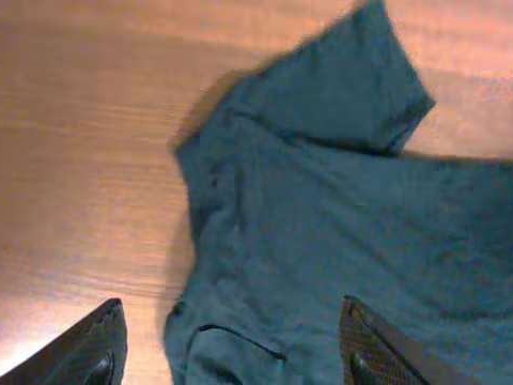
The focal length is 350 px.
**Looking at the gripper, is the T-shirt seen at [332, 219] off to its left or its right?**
Right, no doubt.

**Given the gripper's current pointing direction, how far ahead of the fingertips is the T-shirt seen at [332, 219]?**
0.243m from the fingertips.

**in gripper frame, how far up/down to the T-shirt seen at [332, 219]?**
You'd move 0.112m down.

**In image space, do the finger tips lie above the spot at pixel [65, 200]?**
No.

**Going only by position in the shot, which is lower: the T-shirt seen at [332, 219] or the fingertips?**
The fingertips are lower in the shot.

